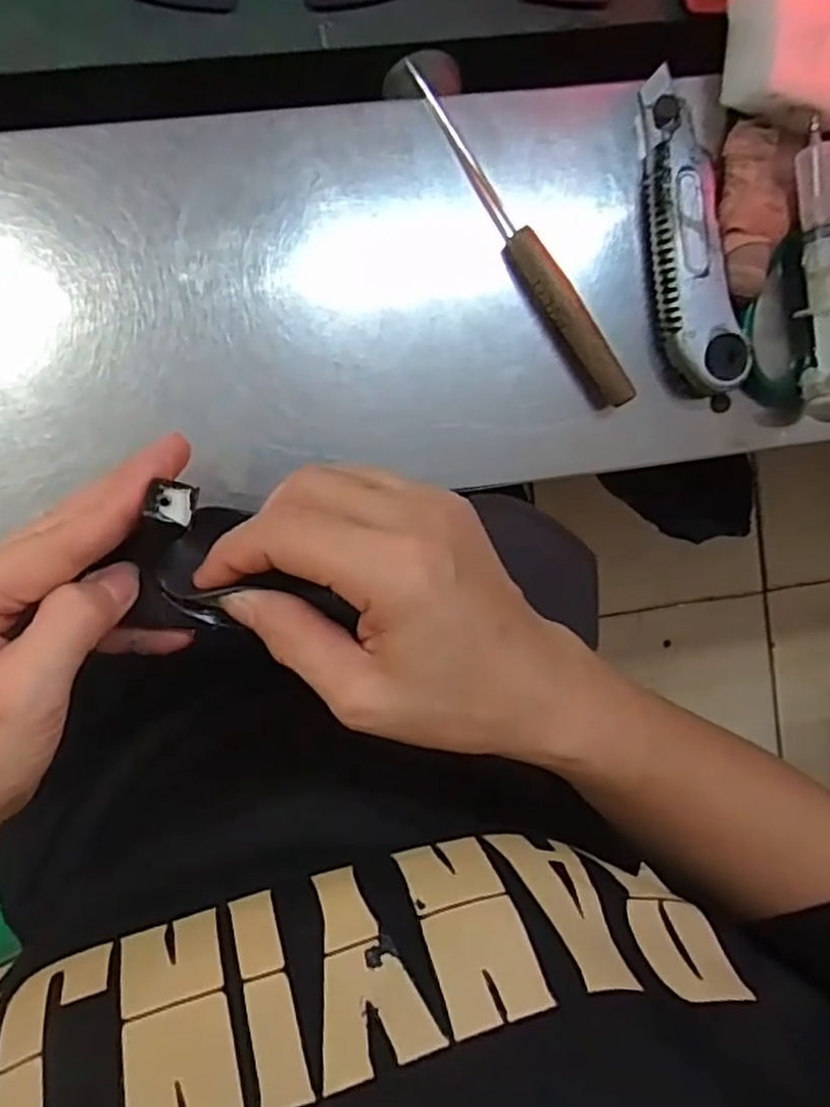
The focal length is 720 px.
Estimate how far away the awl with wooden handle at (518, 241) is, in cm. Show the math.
Opposite edges: (399, 62), (624, 406)
Actual size parallel to the image plane ≈ 20.6 cm
Apparent size = √((624 − 399)² + (406 − 62)²) = 411 px
Depth = focal length × actual size ÷ apparent size = 720 × 20.6 ÷ 411 = 36.1 cm
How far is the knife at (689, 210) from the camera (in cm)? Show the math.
Opposite edges: (657, 70), (724, 396)
Actual size parallel to the image plane ≈ 17.2 cm
Apparent size = √((724 − 657)² + (396 − 70)²) = 333 px
Depth = focal length × actual size ÷ apparent size = 720 × 17.2 ÷ 333 = 37.2 cm
